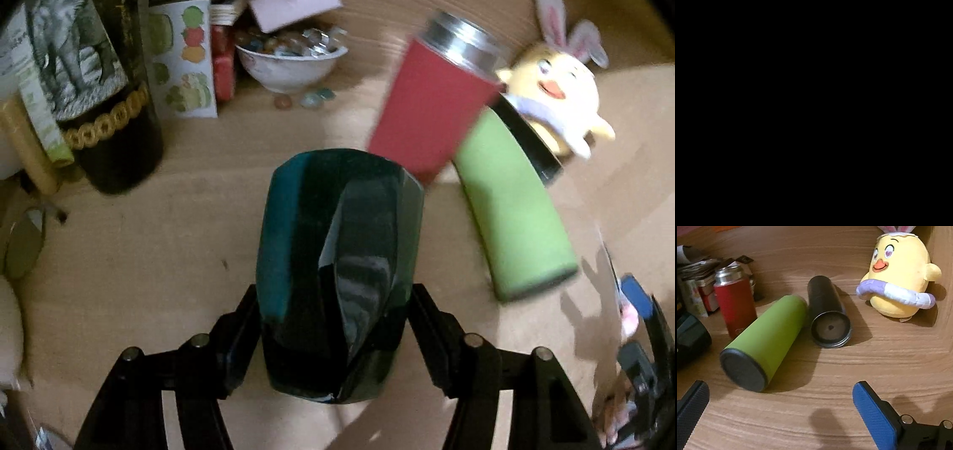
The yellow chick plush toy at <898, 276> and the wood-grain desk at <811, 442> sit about 27.3 centimeters from each other.
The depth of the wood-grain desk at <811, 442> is 14.1 centimeters.
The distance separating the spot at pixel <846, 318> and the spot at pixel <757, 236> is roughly 31.6 centimeters.
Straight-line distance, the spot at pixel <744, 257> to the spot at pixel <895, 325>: 37.5 centimeters.
